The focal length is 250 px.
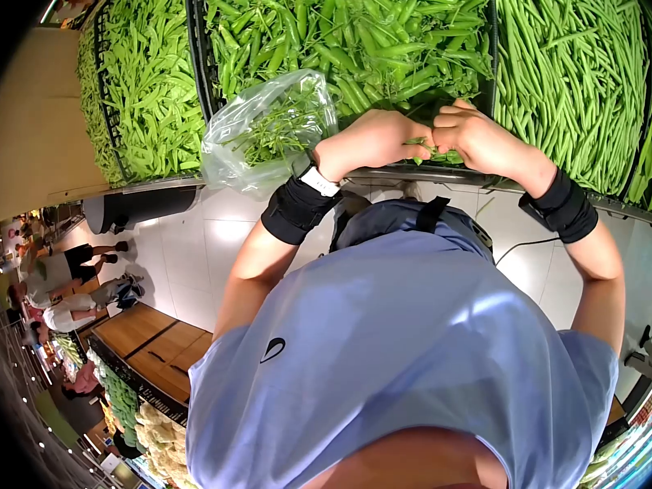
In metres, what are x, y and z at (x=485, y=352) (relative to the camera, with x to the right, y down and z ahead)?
(0.119, 0.084, 0.149)

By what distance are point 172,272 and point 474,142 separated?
8.179ft

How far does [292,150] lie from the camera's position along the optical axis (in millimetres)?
369

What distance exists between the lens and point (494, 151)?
0.214 metres

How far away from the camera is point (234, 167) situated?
31.0 centimetres

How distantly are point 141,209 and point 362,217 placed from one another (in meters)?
1.518

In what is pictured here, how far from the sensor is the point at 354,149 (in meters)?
0.265

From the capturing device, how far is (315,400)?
0.154 m

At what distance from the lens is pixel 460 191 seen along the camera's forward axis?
44.98 inches

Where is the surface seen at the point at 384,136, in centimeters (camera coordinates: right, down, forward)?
(6.4, -12.1, 25.7)

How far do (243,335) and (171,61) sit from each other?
57.0cm

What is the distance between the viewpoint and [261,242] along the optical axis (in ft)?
1.034

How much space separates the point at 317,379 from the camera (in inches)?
6.50

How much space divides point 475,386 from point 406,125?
0.875 feet

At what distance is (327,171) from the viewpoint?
0.892ft

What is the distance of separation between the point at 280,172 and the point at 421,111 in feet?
0.796

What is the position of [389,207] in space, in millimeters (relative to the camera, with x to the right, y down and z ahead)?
(109, -65, 419)
